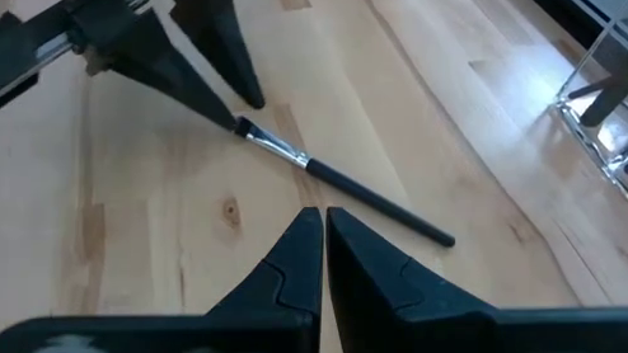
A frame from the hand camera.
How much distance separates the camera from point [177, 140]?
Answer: 0.229 m
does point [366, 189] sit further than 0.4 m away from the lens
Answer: No
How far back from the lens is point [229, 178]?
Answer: 0.218 m
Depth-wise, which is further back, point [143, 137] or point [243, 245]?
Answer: Point [143, 137]
